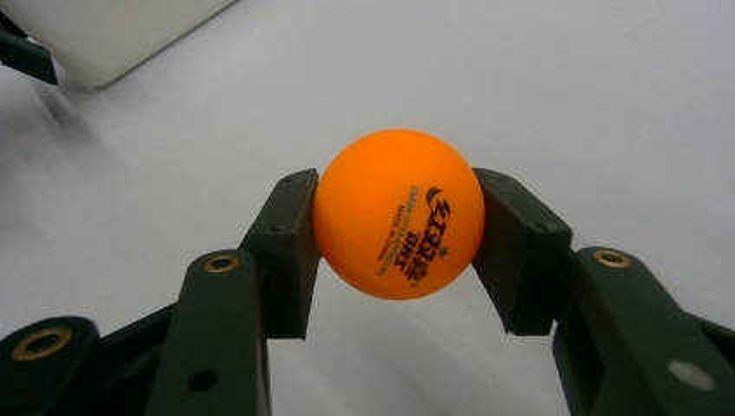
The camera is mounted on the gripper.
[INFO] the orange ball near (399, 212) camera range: 8.2 cm.
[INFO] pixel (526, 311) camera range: 8.1 cm.
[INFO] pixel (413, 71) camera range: 25.6 cm.
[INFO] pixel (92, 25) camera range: 30.2 cm.
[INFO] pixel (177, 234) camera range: 21.6 cm.
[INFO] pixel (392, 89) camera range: 24.9 cm.
